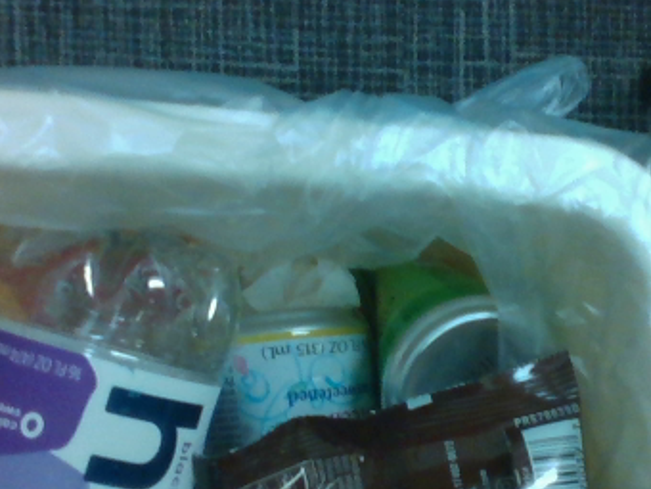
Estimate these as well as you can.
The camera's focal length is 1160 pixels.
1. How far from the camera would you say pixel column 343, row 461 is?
31.5cm
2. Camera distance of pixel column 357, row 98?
27.9cm
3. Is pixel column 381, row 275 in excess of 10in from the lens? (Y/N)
Y
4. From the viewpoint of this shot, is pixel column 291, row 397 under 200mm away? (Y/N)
N
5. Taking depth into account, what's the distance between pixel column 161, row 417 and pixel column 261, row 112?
8.1cm
